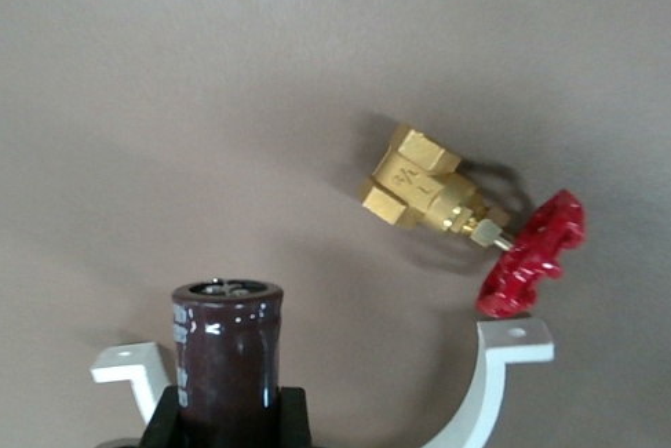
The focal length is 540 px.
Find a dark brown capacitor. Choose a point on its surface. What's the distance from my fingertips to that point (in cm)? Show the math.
Where the fingertips would meet: pixel (232, 436), depth ≈ 16.4 cm
Dark brown capacitor: pixel (226, 319), depth ≈ 13.3 cm
Ahead = object depth − fingertip depth = 13.3 − 16.4 = -3.1 cm
Right of the fingertips ≈ 0.1 cm
Down from the fingertips ≈ -4.1 cm
Total distance = √(ahead² + right² + down²) = √((-3.1)² + 0.1² + (-4.1)²) = 5.1 cm
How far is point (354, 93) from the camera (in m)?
0.213
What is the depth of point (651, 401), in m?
0.229
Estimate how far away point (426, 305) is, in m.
0.234
